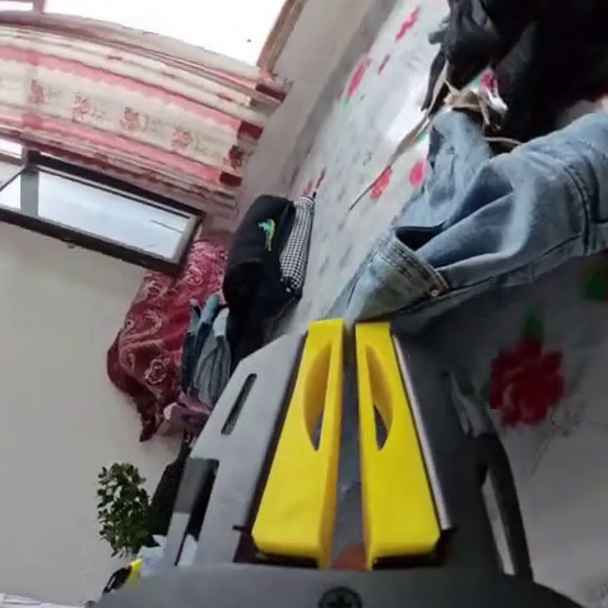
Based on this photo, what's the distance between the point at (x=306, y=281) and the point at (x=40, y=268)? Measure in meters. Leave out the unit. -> 2.54
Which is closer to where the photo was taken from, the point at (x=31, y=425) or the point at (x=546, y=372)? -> point at (x=546, y=372)
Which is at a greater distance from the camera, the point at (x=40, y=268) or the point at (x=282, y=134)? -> point at (x=40, y=268)
